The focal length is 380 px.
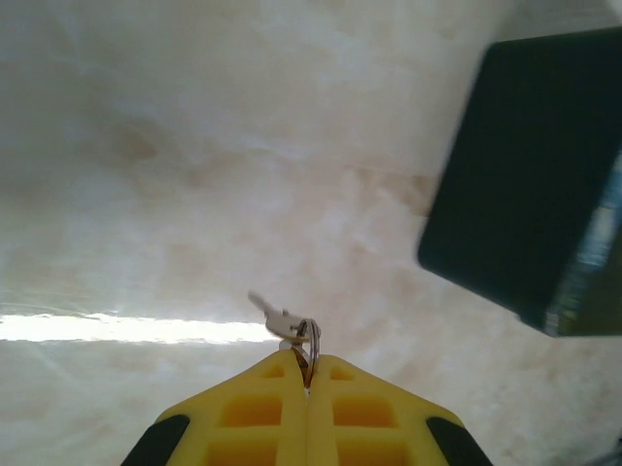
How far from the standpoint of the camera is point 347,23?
0.487 feet

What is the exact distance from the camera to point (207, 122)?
132mm

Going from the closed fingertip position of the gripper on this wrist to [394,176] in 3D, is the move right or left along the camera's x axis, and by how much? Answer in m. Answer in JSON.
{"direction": "right", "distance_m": 0.042}

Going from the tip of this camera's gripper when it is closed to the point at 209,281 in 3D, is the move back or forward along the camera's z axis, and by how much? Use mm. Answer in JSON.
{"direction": "forward", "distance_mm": 56}

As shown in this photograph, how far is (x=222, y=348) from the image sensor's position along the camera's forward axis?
16.2 centimetres

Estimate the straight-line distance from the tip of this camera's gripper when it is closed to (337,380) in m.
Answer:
0.02

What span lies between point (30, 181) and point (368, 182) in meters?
0.13

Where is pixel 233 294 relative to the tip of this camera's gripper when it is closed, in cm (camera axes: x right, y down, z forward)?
(-3.0, -1.0, 6.4)

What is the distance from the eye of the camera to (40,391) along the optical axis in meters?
0.13

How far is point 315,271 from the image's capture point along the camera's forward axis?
17.6 centimetres

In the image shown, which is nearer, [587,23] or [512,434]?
[587,23]

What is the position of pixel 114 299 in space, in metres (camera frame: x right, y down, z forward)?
(-0.067, 0.022, 0.133)

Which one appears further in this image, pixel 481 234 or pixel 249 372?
pixel 481 234

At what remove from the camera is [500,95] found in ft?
0.59

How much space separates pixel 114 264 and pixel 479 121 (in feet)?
0.57

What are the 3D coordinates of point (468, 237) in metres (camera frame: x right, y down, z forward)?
(0.079, 0.001, 0.182)

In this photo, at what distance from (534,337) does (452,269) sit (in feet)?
0.62

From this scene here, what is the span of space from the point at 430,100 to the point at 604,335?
142mm

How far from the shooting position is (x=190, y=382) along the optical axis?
0.16 meters

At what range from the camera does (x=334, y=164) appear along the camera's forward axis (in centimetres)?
16.5

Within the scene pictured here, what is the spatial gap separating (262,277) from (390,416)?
10.1cm

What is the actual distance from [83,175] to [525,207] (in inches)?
6.66

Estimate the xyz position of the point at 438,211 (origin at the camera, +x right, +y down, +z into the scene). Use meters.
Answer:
(0.070, -0.013, 0.200)

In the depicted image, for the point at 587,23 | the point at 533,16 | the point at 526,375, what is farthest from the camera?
the point at 526,375

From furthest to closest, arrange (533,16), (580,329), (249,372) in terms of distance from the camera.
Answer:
(533,16) → (580,329) → (249,372)

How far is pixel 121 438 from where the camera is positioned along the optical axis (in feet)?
0.49

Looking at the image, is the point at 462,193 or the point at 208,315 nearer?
the point at 208,315
